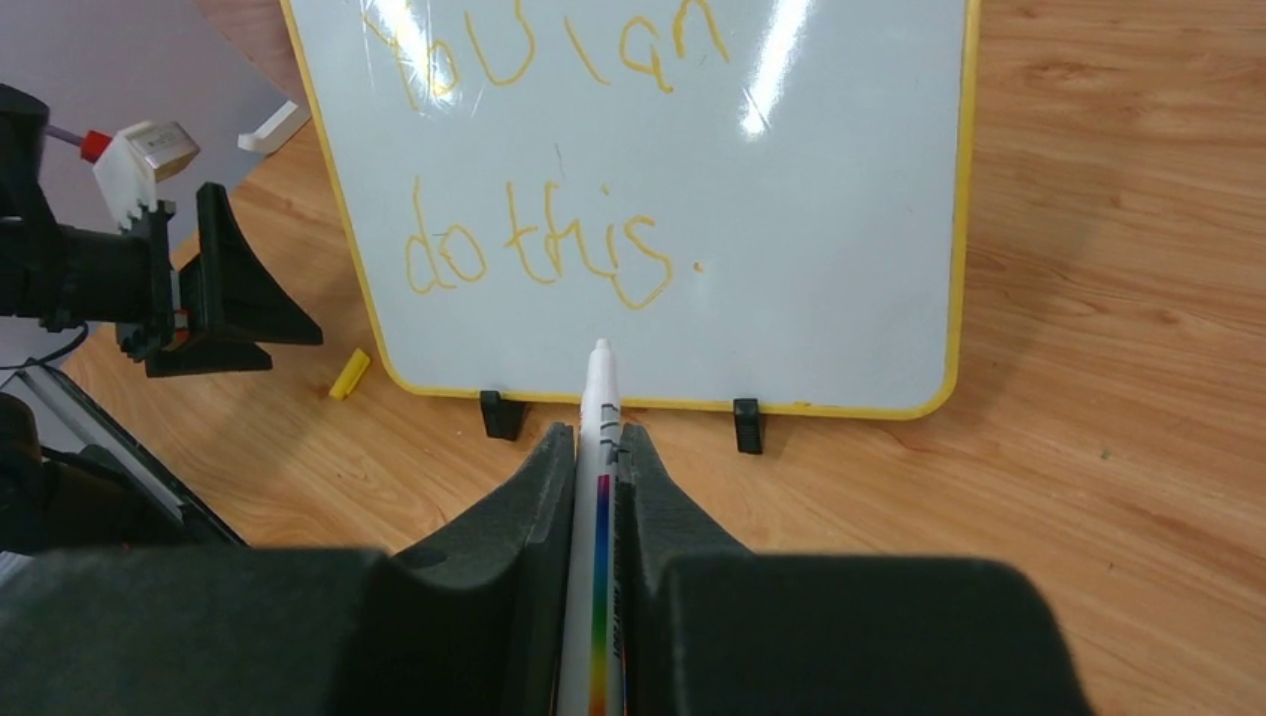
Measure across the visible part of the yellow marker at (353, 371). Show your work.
Real size ≈ 4.1 cm
Edge pixels: (335, 399), (365, 353)
Size in the image = sqrt((365 - 335)^2 + (399 - 353)^2) = 55 px
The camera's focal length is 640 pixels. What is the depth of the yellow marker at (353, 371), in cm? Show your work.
Distance = focal length * real size / size in the image = 640 * 4.1 / 55 = 47.7 cm
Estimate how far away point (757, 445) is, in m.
0.348
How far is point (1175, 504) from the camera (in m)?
0.288
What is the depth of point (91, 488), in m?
0.449
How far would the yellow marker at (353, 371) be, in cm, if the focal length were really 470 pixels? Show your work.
Distance = focal length * real size / size in the image = 470 * 4.1 / 55 = 35.0 cm
